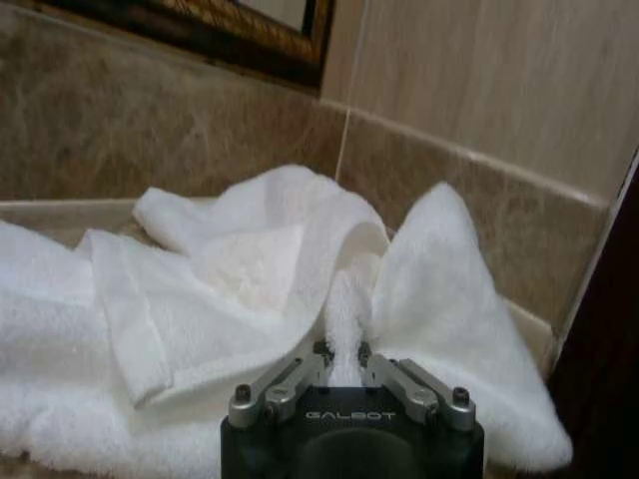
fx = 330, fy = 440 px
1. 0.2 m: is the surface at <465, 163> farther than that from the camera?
Yes.
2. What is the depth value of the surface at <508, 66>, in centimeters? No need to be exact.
40
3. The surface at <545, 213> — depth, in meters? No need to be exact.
0.37
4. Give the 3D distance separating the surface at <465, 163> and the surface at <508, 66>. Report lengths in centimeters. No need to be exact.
10
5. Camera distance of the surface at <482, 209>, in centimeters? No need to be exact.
41
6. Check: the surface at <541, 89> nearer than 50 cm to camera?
Yes.
